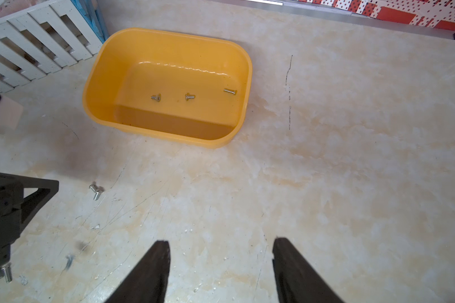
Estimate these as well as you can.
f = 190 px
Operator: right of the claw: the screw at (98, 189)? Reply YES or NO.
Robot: NO.
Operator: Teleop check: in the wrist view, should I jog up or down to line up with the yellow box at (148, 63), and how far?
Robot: 6.0 centimeters up.
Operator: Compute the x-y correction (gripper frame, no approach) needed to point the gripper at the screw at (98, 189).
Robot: 19.7 centimeters to the left; 10.7 centimeters down.
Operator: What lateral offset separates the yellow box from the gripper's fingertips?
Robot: 13.8 centimeters to the left.
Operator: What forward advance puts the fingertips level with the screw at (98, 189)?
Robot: 18.2 centimeters.
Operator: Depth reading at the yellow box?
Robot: 36.7 centimeters.
